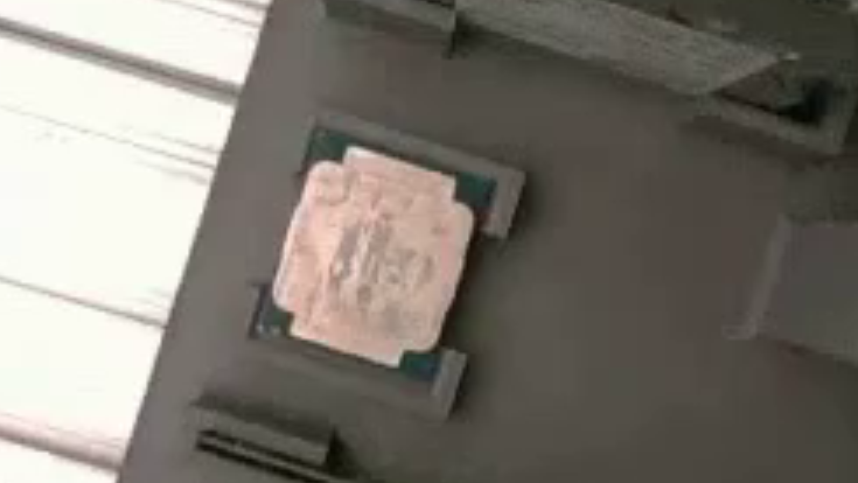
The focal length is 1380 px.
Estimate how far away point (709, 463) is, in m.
0.35
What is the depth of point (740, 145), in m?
0.35
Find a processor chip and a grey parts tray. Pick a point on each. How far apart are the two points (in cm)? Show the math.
Processor chip: pixel (383, 229), depth ≈ 33.6 cm
Grey parts tray: pixel (632, 463), depth ≈ 34.9 cm
Offset in the image plane ≈ 8.6 cm
Depth offset = 34.9 − 33.6 = 1.3 cm
Distance = √(offset in the image plane² + depth offset²) = √(8.6² + 1.3²) = 8.7 cm
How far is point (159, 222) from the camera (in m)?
0.35
